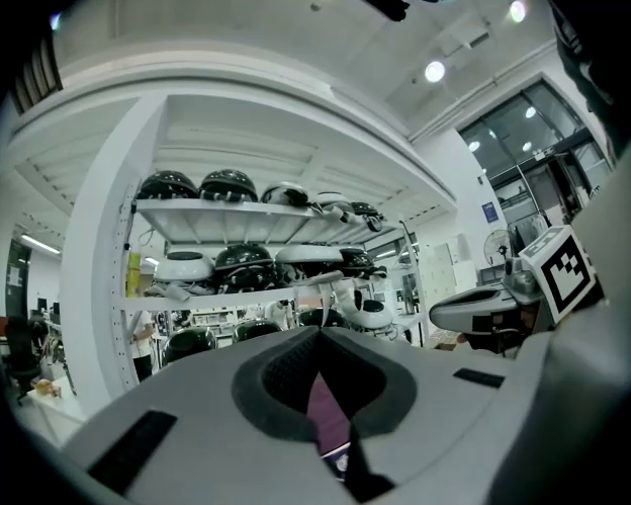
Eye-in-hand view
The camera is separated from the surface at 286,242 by 1.32m.
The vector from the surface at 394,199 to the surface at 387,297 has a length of 3.05m.
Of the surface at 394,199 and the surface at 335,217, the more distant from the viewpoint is the surface at 394,199.
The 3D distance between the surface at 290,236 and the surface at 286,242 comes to 0.11m.
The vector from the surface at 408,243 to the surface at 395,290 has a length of 3.72m.
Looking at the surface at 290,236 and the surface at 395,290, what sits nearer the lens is the surface at 290,236.
